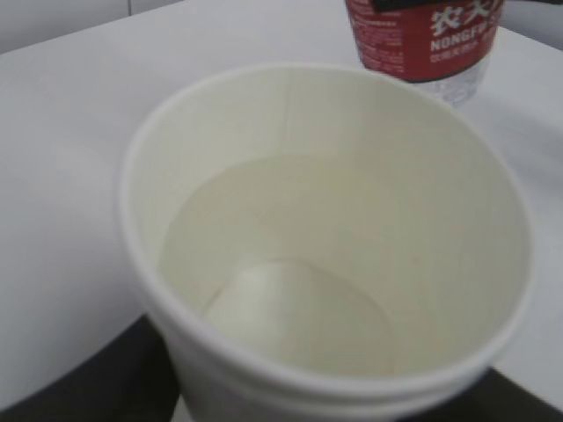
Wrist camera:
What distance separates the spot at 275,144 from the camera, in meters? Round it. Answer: around 0.11 meters
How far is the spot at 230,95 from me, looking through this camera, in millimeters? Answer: around 100 millimeters
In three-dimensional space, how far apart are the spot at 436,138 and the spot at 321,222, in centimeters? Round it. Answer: around 5 centimeters
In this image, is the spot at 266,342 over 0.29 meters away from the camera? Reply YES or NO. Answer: NO
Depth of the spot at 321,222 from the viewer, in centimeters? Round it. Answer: around 13 centimeters
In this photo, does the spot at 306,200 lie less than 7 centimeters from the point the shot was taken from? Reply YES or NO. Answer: NO
